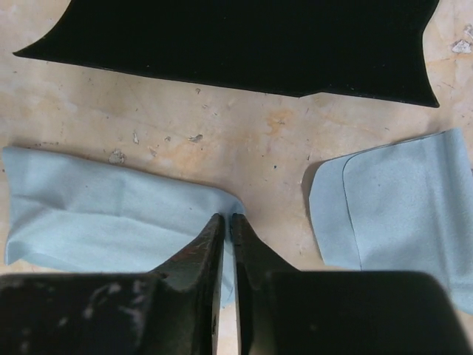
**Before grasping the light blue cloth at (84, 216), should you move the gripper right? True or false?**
False.

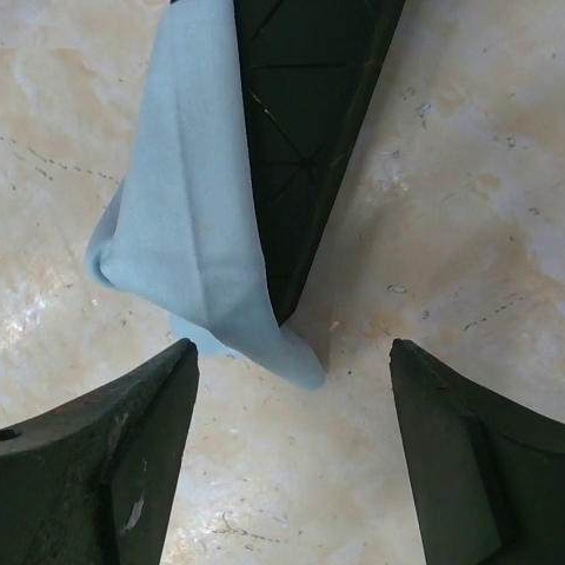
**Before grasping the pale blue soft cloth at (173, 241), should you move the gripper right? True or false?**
False.

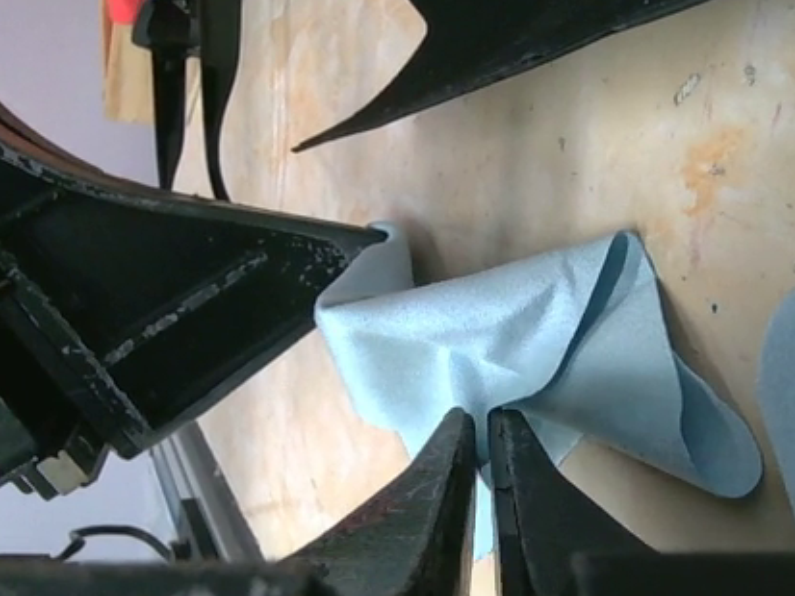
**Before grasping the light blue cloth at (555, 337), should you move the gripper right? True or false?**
True.

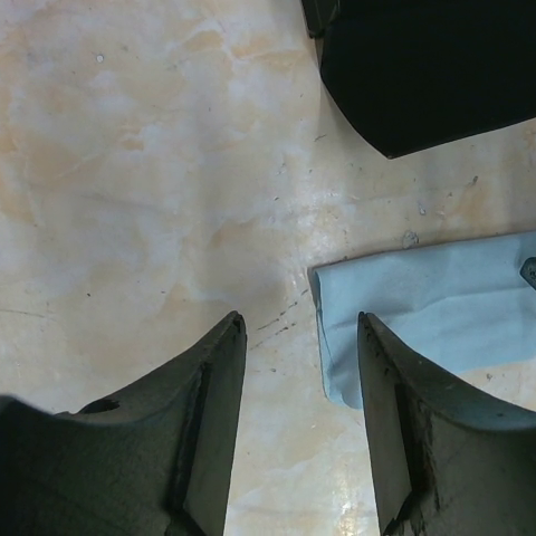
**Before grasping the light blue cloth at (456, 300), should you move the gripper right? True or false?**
True.

